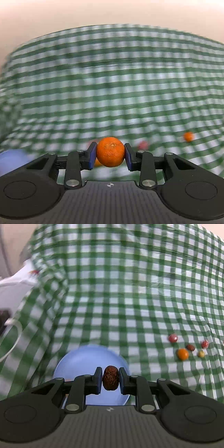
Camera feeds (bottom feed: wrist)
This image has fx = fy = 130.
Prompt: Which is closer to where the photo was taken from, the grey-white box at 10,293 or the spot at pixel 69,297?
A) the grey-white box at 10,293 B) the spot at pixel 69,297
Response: A) the grey-white box at 10,293

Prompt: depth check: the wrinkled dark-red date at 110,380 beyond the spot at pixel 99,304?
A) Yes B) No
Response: B) No

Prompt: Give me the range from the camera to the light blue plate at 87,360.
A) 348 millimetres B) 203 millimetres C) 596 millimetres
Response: A) 348 millimetres

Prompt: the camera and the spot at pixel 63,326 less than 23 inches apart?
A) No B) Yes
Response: B) Yes

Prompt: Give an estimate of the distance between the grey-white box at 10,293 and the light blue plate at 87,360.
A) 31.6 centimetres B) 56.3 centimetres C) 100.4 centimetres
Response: A) 31.6 centimetres

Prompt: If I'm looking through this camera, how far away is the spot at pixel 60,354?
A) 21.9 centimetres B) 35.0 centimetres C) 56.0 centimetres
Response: B) 35.0 centimetres

